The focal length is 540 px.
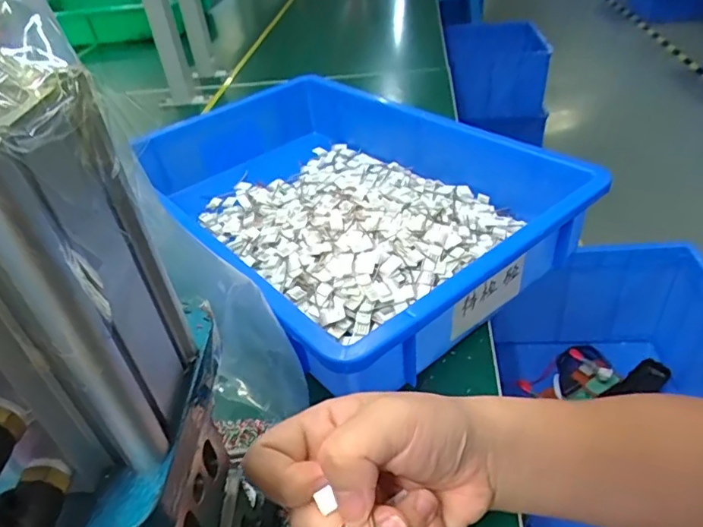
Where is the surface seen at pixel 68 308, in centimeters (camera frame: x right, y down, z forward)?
(-6.6, 1.1, 12.5)

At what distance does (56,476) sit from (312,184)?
47.8 cm

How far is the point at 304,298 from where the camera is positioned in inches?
17.26

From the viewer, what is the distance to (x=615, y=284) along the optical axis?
1.002m

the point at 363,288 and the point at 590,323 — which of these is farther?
the point at 590,323

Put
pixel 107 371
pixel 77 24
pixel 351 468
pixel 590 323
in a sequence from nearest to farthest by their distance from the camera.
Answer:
pixel 107 371 → pixel 351 468 → pixel 590 323 → pixel 77 24

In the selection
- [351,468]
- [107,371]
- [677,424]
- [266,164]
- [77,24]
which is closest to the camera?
[107,371]

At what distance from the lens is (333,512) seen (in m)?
0.234

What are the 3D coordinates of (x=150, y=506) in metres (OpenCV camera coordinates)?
(-0.056, 0.068, 0.149)

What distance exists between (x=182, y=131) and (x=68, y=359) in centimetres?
53.3

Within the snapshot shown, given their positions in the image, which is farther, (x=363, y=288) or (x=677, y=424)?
(x=363, y=288)

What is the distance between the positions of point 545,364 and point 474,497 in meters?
0.909

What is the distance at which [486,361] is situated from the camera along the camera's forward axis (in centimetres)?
40.4

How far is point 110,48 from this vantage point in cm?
122.3

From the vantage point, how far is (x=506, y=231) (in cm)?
49.1

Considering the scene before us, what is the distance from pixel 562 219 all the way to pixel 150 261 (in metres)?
0.330

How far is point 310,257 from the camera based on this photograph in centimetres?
46.5

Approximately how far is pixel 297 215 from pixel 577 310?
0.719m

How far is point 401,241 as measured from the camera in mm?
460

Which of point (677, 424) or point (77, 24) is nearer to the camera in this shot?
point (677, 424)

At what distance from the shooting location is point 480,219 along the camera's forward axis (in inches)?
19.60

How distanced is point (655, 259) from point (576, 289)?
0.473 feet

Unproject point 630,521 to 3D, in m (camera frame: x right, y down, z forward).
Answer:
(0.164, 0.152, 0.316)
